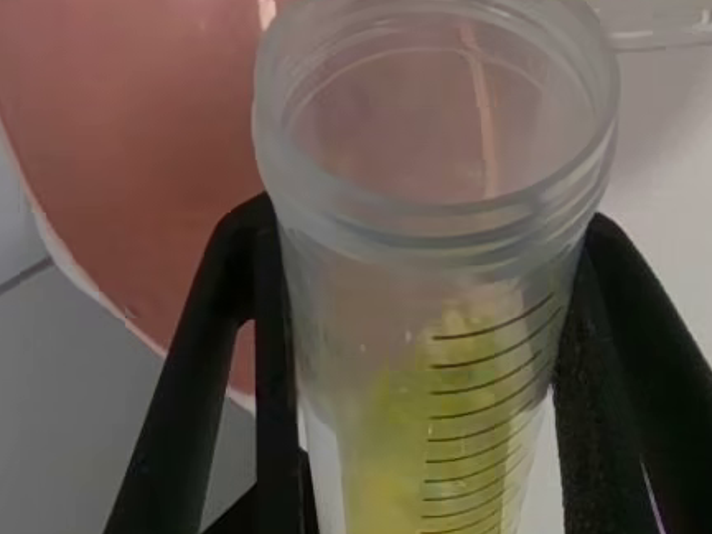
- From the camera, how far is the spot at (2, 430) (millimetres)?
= 480
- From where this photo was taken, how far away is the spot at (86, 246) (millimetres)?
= 282
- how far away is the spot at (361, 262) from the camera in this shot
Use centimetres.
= 10.5
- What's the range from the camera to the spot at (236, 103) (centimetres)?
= 29.9
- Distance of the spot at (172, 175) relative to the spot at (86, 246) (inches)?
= 1.2
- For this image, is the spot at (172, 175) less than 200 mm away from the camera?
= No.
